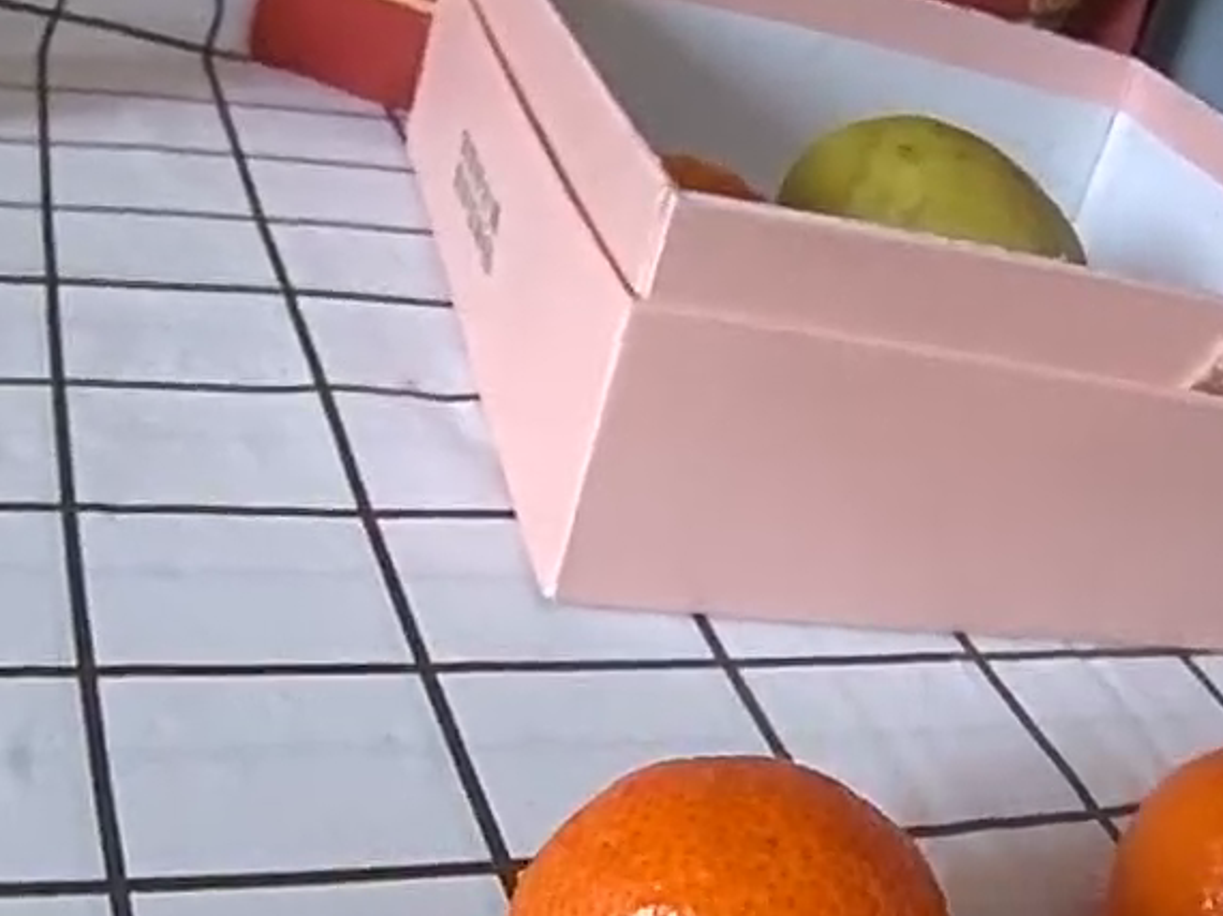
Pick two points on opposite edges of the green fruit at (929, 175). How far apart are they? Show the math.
Physical size: about 5.1 cm
Opposite edges: (808, 152), (1052, 200)
Size in pixels = sqrt((1052 - 808)^2 + (200 - 152)^2) = 249 px
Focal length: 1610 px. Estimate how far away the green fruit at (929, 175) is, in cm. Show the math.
Depth = focal length * physical size / size in pixels = 1610 * 5.1 / 249 = 33.0 cm
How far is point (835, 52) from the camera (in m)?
0.402
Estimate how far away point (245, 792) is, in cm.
19.0
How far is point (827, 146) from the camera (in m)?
0.322
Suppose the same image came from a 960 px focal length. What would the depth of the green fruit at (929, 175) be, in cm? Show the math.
Depth = focal length * physical size / size in pixels = 960 * 5.1 / 249 = 19.7 cm
